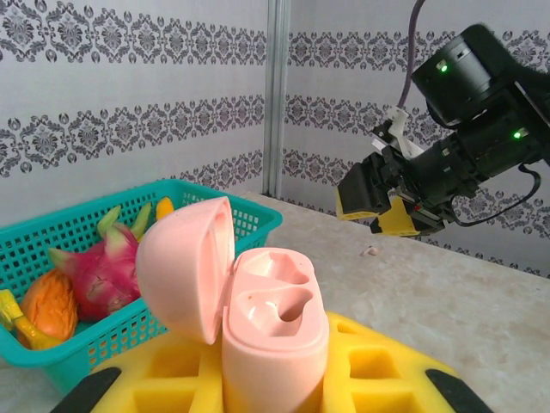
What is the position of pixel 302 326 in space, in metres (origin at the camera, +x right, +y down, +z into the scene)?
(0.006, 0.022, 0.065)

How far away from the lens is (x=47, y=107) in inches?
17.39

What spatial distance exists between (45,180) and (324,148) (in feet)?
1.86

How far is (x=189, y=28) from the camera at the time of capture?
23.33 inches

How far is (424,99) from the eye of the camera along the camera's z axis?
2.133 ft

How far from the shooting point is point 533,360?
0.40 meters

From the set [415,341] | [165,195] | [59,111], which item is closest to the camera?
[415,341]

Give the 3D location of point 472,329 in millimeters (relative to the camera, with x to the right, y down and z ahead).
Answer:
(266, 158, 439)

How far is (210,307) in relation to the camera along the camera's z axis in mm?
66

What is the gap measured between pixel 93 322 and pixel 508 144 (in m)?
0.47

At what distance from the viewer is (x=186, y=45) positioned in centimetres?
59.7

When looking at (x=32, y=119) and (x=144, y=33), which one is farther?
(x=144, y=33)

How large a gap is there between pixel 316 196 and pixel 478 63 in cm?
58.5

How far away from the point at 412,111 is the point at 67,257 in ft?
2.11

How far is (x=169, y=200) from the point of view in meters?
0.58

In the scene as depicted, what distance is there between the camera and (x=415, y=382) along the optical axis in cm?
5.9

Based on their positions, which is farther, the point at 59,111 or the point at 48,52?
the point at 59,111

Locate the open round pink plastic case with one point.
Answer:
[275, 336]
